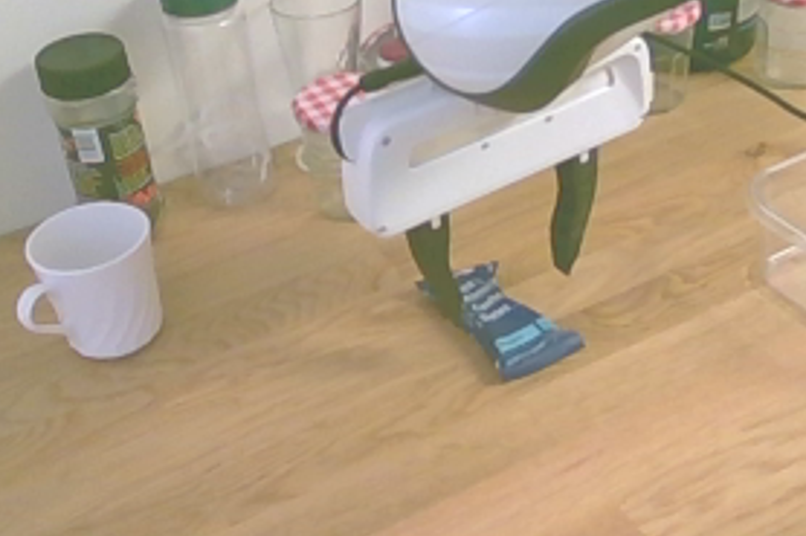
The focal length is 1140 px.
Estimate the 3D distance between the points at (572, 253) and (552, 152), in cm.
9.4
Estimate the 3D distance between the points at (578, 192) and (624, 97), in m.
0.070
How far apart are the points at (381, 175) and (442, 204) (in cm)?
5.1
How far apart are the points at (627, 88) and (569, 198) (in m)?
0.080
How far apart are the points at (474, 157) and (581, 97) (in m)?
0.077
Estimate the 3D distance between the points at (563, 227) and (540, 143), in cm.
8.5
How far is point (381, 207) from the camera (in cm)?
64.0
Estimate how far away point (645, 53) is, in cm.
67.4
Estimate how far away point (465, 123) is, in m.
0.643
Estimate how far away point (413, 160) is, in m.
0.637
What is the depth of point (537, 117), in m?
0.666
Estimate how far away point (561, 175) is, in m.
0.720
